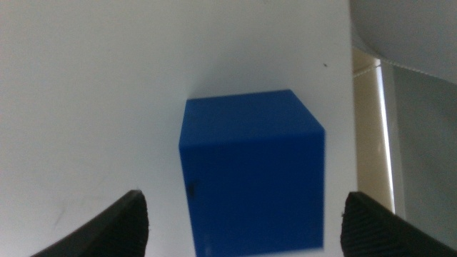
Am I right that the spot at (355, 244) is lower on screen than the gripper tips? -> yes
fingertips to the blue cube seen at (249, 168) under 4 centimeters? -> yes
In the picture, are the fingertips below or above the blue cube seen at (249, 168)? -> below
